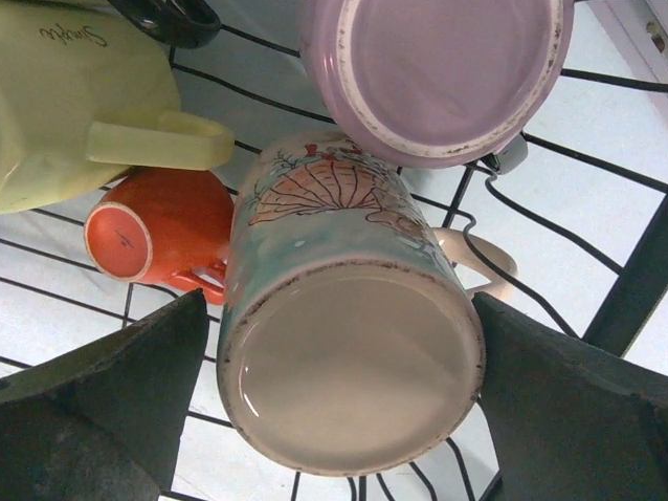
Question: Operator check: the orange cup at <159, 220> left or right of TCP?
Answer: left

Question: Operator check: the mauve cup at <433, 70> left or right of TCP?
Answer: right

Question: how far till the fingertips are even with the orange cup at <159, 220>
I need it in mm. Digits only.
Answer: 49

Question: fingertips to the mauve cup at <433, 70>, forward component along the approach axis only in mm? Digits only.
Answer: 53

